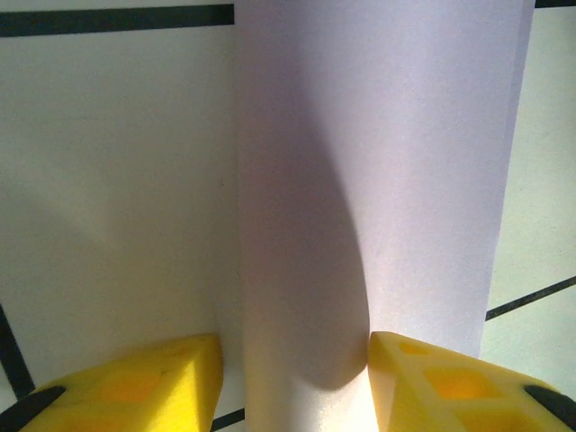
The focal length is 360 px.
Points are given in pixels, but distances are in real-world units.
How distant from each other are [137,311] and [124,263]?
1.2 cm

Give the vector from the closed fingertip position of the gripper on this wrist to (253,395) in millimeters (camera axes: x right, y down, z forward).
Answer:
(-11, 15, 5)

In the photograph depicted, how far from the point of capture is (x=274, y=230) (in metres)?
0.088

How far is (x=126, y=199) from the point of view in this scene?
0.249 feet

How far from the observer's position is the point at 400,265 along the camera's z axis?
4.19 inches

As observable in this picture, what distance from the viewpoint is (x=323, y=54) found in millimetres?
83

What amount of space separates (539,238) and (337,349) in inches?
3.44

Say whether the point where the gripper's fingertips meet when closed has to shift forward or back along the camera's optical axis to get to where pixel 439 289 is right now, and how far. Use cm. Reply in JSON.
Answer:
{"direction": "forward", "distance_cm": 2.1}

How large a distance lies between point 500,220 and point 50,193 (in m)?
0.128

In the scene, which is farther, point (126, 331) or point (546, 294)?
point (546, 294)

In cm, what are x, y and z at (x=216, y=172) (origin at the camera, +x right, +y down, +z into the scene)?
(-1.6, -1.0, 8.1)

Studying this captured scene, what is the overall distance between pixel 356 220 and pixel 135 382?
0.064m

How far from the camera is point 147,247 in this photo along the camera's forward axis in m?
0.080

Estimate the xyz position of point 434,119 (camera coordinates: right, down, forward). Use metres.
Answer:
(0.041, -0.028, 0.099)

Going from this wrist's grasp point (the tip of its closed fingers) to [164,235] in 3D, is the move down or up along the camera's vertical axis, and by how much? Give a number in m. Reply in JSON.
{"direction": "up", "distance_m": 0.030}

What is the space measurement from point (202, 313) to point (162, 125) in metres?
0.046

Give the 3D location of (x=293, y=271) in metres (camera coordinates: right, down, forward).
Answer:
(0.002, 0.014, 0.091)

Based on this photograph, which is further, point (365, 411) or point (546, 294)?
point (546, 294)

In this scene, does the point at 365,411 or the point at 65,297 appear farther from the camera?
the point at 365,411

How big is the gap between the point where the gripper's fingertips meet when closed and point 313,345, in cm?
0.6

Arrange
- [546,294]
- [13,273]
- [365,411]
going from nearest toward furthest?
[13,273] → [365,411] → [546,294]

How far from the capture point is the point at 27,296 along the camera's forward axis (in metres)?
0.074

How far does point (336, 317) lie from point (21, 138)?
0.083 m

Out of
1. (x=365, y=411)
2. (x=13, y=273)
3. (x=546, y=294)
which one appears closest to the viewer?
(x=13, y=273)

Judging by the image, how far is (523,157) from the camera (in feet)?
0.376

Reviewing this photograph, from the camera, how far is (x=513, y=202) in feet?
0.387

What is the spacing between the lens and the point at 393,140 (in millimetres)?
96
